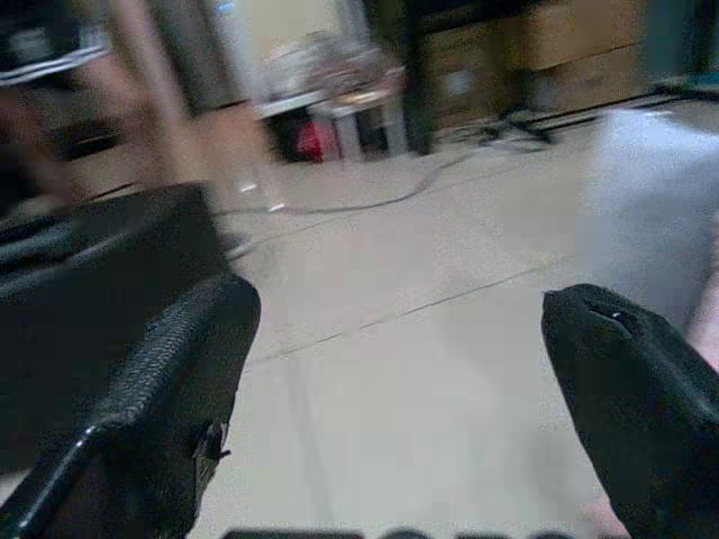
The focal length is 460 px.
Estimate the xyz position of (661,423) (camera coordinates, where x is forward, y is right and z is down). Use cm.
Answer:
(6.7, 4.3, 2.3)

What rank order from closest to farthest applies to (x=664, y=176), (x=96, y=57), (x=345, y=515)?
(x=664, y=176) < (x=345, y=515) < (x=96, y=57)

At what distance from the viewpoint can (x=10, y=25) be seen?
3.171 feet

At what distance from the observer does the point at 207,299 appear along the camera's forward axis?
3.17 inches

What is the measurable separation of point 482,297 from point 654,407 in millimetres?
887

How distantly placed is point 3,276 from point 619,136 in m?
0.909

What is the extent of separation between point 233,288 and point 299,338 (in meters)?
0.870

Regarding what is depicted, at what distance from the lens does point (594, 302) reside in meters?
0.082

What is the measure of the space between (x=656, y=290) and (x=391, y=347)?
0.470 metres

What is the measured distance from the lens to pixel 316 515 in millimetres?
615

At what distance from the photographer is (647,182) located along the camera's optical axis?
489 mm

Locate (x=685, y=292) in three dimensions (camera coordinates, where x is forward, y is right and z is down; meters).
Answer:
(0.478, 0.334, 0.023)

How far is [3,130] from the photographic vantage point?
3.568ft

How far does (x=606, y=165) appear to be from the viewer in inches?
22.17

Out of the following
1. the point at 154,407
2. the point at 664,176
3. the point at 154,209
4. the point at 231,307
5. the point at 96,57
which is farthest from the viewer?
the point at 96,57

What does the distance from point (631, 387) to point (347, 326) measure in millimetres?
882

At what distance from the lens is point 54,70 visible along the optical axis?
3.314 feet

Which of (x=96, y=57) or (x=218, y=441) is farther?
(x=96, y=57)

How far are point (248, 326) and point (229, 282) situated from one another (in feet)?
0.038

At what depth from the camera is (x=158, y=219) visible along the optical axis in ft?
2.712

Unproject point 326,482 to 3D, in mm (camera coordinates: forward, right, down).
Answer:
(656, -57, 304)

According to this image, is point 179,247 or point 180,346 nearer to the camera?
point 180,346

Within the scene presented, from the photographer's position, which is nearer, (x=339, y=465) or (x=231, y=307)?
(x=231, y=307)
